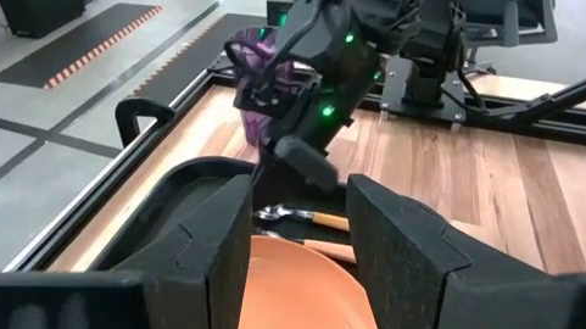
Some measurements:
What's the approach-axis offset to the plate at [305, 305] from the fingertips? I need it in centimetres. Approximately 19.7 centimetres.
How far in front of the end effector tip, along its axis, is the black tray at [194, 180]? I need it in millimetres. It's 372 millimetres.
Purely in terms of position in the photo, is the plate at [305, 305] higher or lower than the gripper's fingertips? The plate at [305, 305] is lower in the photo.
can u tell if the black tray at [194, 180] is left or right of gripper Confirmed: left.
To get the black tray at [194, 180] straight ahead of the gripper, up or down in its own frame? It's down in the gripper's frame.
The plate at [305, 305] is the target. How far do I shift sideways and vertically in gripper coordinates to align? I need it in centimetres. Move 2.4 centimetres right and 23.3 centimetres down.
